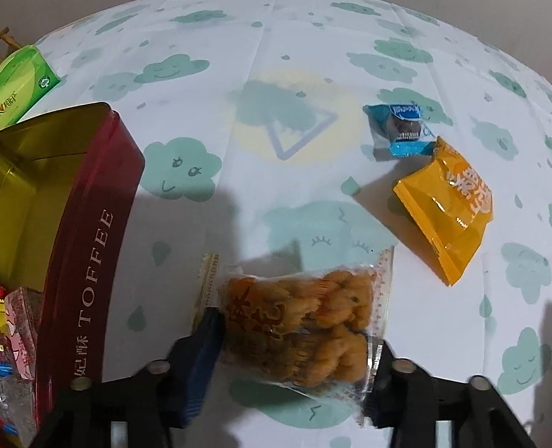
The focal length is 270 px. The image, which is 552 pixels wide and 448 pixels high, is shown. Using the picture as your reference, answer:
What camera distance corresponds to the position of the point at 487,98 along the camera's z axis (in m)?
0.211

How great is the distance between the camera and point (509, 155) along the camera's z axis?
0.584 ft

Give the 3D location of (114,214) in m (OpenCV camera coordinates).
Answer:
(-0.088, -0.007, 0.131)

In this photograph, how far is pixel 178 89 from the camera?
7.59 inches

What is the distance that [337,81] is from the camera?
19.7 centimetres

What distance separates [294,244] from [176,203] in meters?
0.071

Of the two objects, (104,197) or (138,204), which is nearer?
(104,197)

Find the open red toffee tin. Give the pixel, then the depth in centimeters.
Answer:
(95, 231), 11.5 centimeters

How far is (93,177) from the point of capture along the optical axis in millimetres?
109

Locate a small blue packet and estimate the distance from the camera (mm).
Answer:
[400,129], 153 mm

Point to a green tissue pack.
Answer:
(9,90)

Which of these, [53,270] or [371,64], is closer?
[53,270]

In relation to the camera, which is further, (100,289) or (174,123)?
(174,123)

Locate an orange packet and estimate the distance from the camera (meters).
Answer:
(447, 204), 0.124 meters

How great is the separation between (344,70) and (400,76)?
5.5 cm

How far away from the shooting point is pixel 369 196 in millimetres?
154

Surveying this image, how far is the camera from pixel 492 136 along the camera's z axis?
185 millimetres

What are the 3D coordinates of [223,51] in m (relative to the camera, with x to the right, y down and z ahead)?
(-0.049, -0.161, 0.215)

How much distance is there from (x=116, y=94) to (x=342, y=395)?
26.8cm

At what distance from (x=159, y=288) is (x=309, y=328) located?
0.087 m

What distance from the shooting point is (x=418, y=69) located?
216 mm
